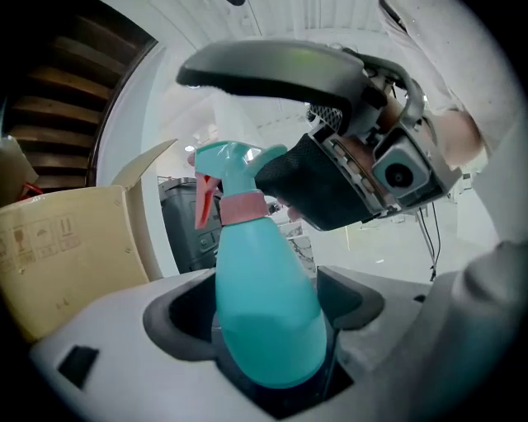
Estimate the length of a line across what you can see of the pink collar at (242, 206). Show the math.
True size ≈ 1.6 cm
Endpoints: (240, 194), (245, 220)
Apparent size = √((245 - 240)² + (220 - 194)²) = 26 px
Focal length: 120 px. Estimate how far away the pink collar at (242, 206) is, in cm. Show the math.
Depth = focal length × true size / apparent size = 120 × 1.6 / 26 = 7.4 cm
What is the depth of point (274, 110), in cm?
218.9
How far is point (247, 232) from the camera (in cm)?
7.0
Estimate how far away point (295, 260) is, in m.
0.072
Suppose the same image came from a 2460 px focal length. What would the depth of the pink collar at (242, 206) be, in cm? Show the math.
Depth = focal length × true size / apparent size = 2460 × 1.6 / 26 = 151.4 cm
